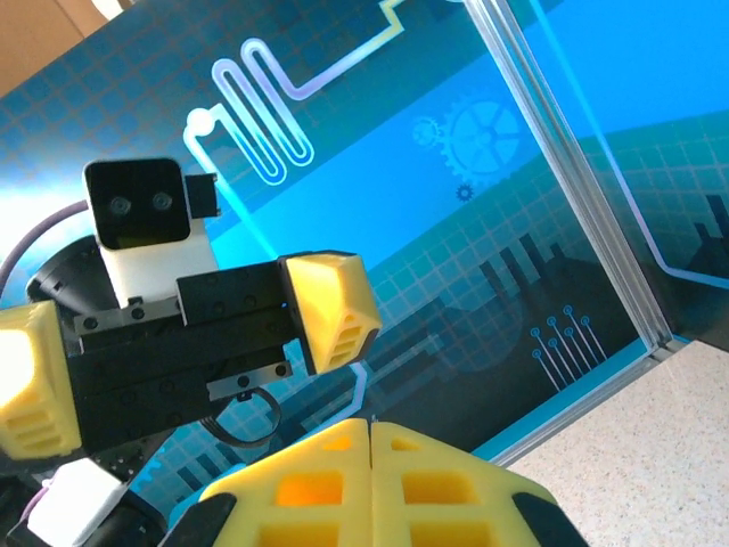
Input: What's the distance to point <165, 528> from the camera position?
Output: 48.0 centimetres
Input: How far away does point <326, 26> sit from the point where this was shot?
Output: 68.2 centimetres
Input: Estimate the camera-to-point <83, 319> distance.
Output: 19.7 centimetres
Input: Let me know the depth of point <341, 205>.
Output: 74.3 centimetres
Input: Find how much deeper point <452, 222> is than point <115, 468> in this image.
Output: 46.0 centimetres
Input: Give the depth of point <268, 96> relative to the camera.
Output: 69.2 centimetres
